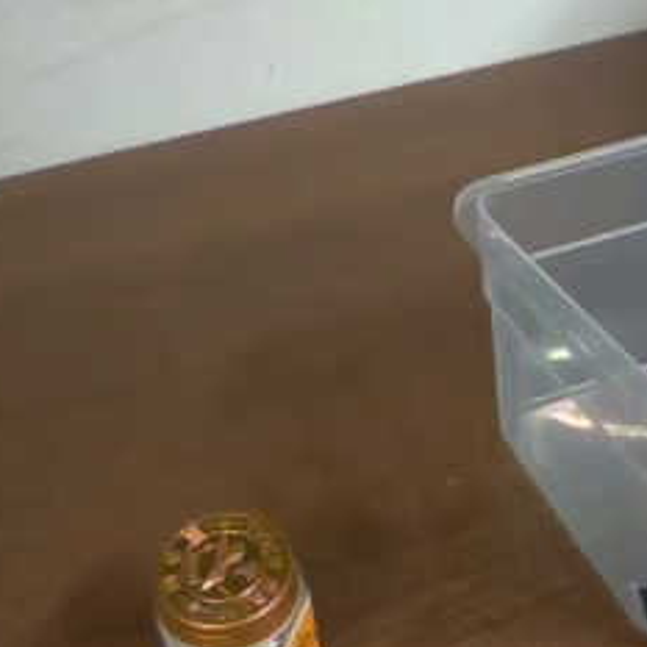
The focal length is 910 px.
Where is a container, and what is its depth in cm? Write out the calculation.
Position in the image: (234, 595)
Opposite edges: (163, 634), (308, 608)
Span in pixels = √((308 - 163)² + (634 - 608)²) = 147 px
Physical span ≈ 3.9 cm
Depth = focal length × physical span / span in pixels = 910 × 3.9 / 147 = 24.1 cm
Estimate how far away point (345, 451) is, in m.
0.344
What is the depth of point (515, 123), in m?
0.566
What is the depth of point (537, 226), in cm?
30.2
